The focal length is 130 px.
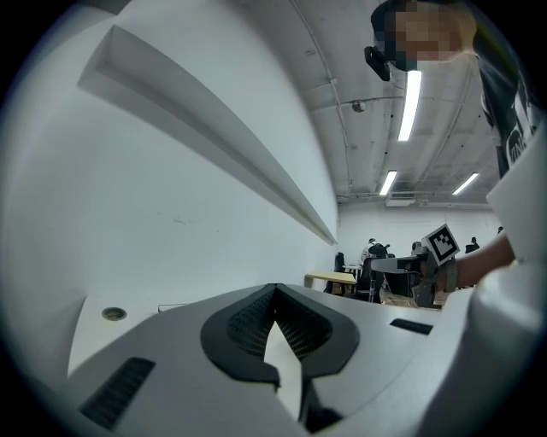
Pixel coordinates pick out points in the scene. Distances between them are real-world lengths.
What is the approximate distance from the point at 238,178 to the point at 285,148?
40.1 centimetres

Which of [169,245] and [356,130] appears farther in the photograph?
[356,130]

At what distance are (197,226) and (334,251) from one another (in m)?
4.60

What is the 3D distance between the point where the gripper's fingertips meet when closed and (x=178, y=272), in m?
0.47

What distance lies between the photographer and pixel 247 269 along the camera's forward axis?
27.88 inches

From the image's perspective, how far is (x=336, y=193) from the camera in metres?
4.26

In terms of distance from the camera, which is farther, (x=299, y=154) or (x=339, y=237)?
(x=339, y=237)

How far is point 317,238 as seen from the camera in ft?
7.49

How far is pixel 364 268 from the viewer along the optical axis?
5.299ft

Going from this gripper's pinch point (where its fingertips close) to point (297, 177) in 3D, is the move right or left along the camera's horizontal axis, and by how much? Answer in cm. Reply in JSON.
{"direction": "right", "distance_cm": 18.3}

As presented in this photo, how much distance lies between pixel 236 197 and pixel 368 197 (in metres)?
5.06

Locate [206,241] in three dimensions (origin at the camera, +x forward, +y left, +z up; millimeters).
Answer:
(502, 284, -97)

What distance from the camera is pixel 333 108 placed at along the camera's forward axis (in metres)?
1.53

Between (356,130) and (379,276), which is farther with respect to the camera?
(356,130)

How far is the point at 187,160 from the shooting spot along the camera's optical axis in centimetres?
43.0

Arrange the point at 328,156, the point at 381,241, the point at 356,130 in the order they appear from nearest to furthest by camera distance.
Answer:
1. the point at 356,130
2. the point at 328,156
3. the point at 381,241

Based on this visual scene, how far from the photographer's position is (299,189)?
101.6cm

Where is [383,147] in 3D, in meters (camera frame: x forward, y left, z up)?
(2.252, -2.556, 1.664)

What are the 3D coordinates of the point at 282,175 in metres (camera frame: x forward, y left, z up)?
(0.855, -0.058, 0.293)

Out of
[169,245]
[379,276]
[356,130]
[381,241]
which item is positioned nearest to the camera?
[169,245]

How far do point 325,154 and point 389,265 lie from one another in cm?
302.0

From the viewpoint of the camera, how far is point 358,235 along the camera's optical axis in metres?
4.26

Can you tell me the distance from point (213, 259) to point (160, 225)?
10.23 inches

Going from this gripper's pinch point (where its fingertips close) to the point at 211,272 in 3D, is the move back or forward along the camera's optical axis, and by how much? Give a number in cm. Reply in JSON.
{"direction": "forward", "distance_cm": 39.9}

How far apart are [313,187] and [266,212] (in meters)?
0.80

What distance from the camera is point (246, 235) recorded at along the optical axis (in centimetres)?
71.7

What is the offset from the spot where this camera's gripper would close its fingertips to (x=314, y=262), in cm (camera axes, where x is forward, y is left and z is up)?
(196.8, -68.9, -70.6)
